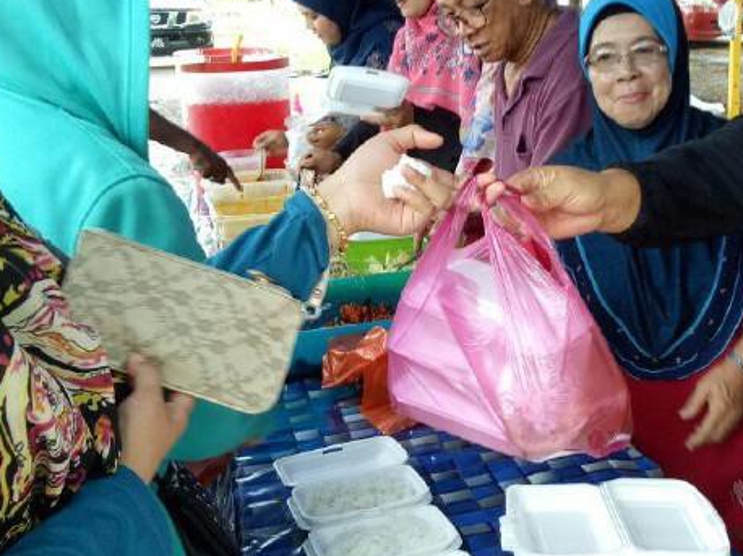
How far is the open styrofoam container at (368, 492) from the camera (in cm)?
148.9
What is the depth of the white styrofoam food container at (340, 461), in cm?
162.7
